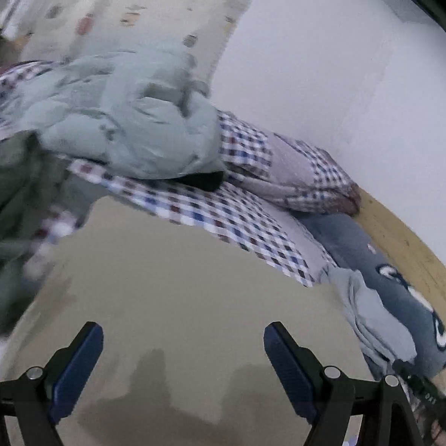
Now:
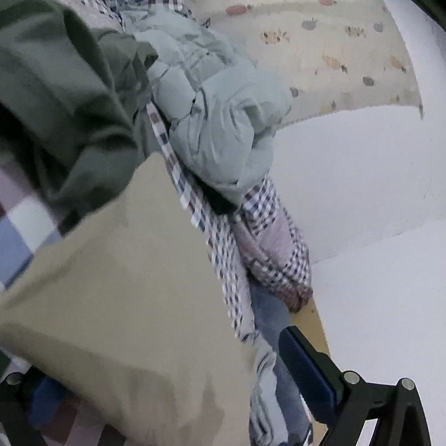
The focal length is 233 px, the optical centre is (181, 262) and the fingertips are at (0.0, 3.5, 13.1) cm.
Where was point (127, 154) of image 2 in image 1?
[9, 267]
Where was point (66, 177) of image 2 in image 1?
out of view
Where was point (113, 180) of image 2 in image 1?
[14, 290]
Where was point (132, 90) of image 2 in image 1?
[34, 178]
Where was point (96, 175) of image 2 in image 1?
[1, 298]
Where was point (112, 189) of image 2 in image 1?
[23, 295]
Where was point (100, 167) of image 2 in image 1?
out of view
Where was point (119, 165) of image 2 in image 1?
[9, 279]
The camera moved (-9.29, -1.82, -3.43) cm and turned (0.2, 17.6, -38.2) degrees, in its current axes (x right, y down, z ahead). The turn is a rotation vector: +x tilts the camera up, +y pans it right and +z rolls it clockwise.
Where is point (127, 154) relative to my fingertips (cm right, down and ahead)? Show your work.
Match in image 1: (9, 267)
Lens distortion: too large to triangulate
Estimated depth ≈ 12.2 cm
Right of the camera ≈ -3.1 cm
Down from the camera ≈ -6.2 cm
From the fingertips = (right, down, depth) - fingertips = (-3.1, -6.2, 12.2) - (0.0, 3.5, 13.1) = (-3.1, -9.7, -0.9) cm
Is that point where the fingertips would close? no
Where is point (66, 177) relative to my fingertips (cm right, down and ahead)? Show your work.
Match in image 1: out of view, so can't triangulate
Estimated depth ≈ 11.3 cm
Right of the camera ≈ -6.4 cm
Down from the camera ≈ -4.7 cm
From the fingertips = (right, down, depth) - fingertips = (-6.4, -4.7, 11.3) - (0.0, 3.5, 13.1) = (-6.4, -8.2, -1.8) cm
Is that point where the fingertips would close? no
